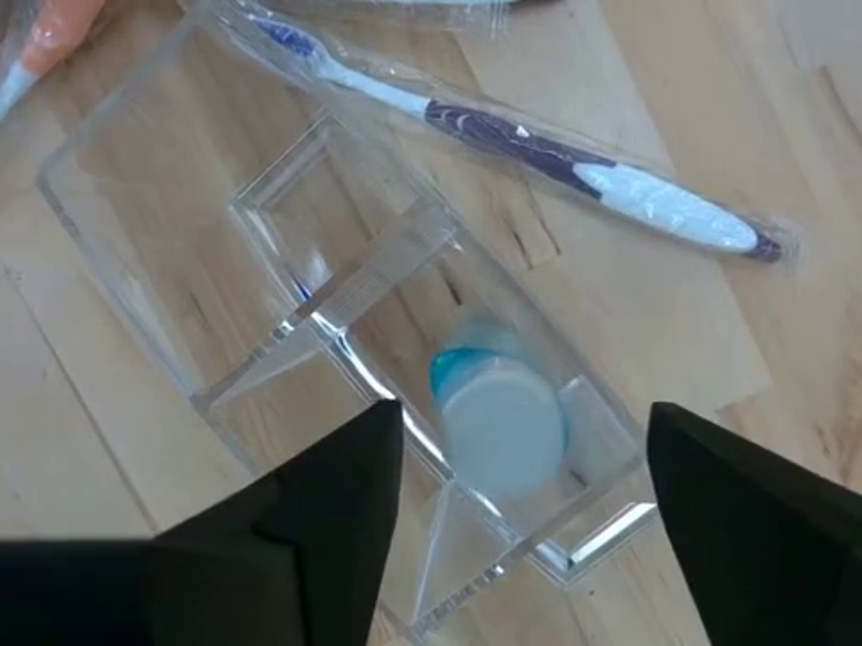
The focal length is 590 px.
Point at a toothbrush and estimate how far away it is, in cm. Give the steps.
Location: (633, 191)
Edges: (270, 37), (780, 256)
Span in the image = √((780 - 270)² + (256 - 37)²) = 555 px
True span ≈ 17.7 cm
Distance from the camera = focal length × true span / span in the image = 590 × 17.7 / 555 = 18.8 cm
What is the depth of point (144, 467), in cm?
21.0
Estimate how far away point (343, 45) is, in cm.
18.4
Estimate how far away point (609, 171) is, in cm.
18.0
